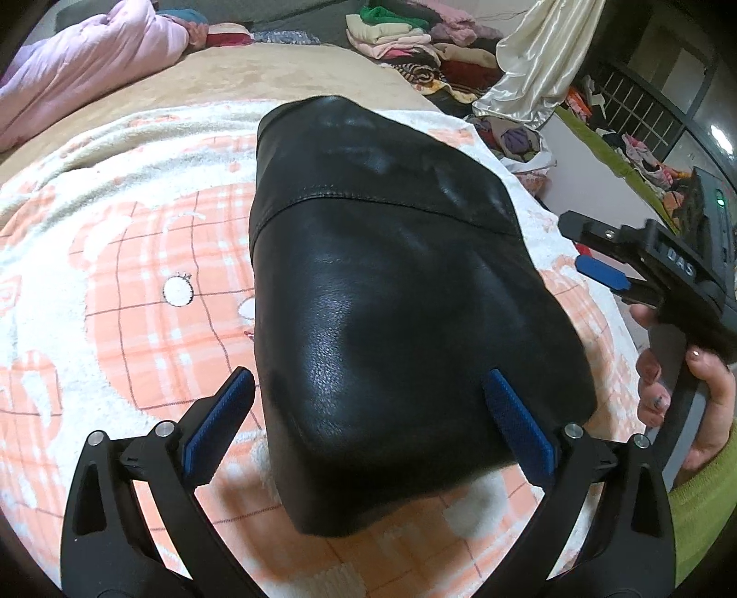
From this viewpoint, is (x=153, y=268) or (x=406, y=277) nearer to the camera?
(x=406, y=277)

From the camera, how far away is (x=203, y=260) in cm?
18.7

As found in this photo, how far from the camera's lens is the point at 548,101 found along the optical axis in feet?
4.441

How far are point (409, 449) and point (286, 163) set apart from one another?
167mm

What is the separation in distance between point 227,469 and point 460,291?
161 mm

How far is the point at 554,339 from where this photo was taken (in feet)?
0.443

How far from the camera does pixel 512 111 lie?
4.732 feet

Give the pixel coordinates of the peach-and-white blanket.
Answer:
[115, 276]

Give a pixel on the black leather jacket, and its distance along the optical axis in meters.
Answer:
(392, 299), 0.115 meters

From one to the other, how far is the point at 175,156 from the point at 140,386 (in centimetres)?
28.4

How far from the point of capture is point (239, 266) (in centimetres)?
19.5

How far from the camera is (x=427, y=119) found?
1.869 feet

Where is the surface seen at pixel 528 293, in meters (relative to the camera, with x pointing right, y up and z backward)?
(0.092, 0.000, -0.145)

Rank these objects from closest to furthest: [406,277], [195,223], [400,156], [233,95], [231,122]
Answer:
1. [406,277]
2. [400,156]
3. [195,223]
4. [231,122]
5. [233,95]

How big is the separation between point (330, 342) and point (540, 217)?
49.4cm

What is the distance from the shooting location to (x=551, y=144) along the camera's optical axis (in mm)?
1385

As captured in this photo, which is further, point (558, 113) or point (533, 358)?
point (558, 113)

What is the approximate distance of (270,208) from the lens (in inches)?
5.65

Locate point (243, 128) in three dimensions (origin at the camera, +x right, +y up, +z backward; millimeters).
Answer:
(-190, 248, -340)
